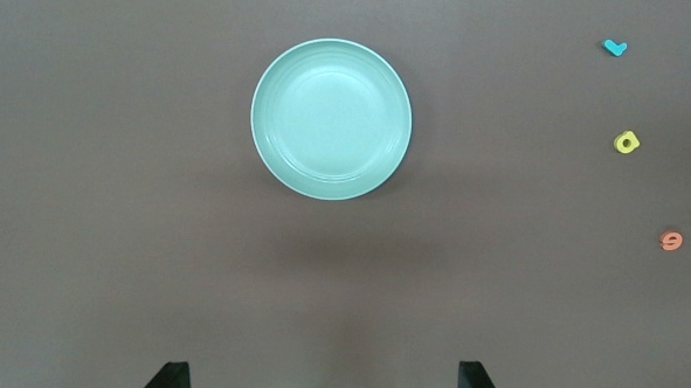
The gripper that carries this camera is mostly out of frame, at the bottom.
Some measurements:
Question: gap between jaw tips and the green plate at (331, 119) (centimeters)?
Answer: 44.4

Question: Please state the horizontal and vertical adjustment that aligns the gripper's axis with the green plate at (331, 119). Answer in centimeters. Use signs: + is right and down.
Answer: -2.0, -12.8

